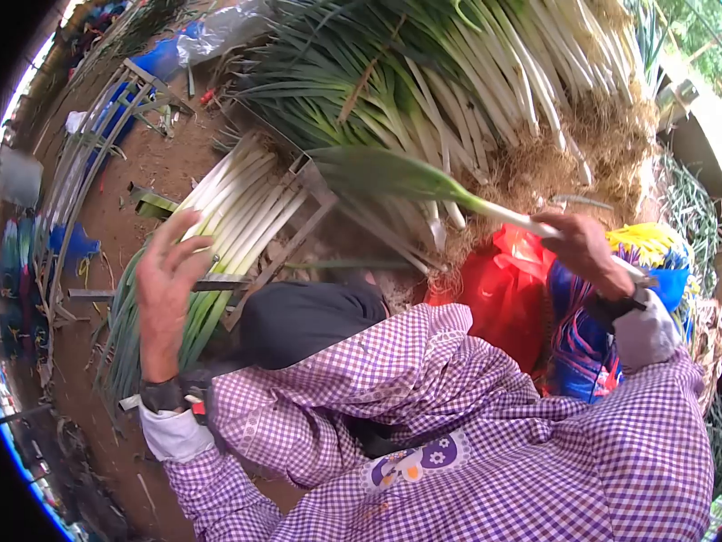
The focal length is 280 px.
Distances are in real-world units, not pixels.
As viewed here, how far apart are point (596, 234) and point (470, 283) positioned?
48.0cm

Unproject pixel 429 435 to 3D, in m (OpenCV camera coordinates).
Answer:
(0.098, 0.255, 0.363)

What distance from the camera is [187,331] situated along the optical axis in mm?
576

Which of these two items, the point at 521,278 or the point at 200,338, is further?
the point at 521,278

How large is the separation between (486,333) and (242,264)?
68.8 centimetres

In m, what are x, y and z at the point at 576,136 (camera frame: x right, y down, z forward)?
(0.432, -0.276, 0.387)

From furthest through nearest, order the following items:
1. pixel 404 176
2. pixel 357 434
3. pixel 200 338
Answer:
pixel 200 338, pixel 404 176, pixel 357 434

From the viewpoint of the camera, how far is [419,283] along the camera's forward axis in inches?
30.29

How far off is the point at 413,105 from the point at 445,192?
10.24 inches

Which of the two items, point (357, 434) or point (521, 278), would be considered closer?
point (357, 434)

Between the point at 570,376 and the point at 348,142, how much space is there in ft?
2.635

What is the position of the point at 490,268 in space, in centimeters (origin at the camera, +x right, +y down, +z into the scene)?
(35.7, -0.6, 71.1)

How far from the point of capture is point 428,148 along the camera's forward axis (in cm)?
56.4

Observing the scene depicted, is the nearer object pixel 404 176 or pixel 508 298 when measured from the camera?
pixel 404 176

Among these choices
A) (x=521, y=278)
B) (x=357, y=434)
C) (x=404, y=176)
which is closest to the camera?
(x=357, y=434)

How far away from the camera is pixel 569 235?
0.906 feet

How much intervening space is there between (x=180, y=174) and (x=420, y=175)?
3.217 ft

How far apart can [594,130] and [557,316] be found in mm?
489

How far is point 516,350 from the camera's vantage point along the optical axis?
0.755 m

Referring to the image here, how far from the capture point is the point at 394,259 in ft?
2.621

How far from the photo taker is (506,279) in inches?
27.98

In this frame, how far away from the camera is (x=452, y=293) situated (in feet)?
2.429

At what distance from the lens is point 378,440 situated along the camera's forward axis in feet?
1.205
